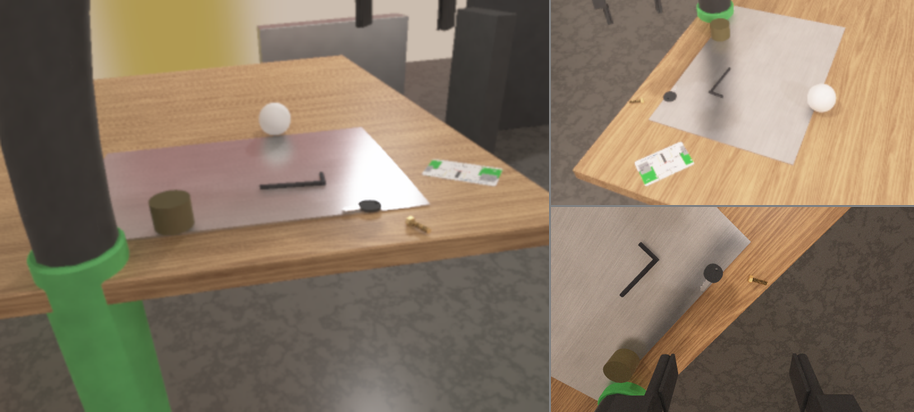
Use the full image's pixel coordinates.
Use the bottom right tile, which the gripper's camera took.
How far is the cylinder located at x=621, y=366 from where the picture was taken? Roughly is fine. about 33 cm
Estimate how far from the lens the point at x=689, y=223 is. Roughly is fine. about 27 cm
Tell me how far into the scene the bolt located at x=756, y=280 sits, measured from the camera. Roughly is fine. about 30 cm
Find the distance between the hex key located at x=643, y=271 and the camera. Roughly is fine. about 29 cm
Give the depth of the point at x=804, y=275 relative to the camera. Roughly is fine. about 116 cm
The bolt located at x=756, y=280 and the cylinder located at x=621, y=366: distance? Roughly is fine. about 24 cm
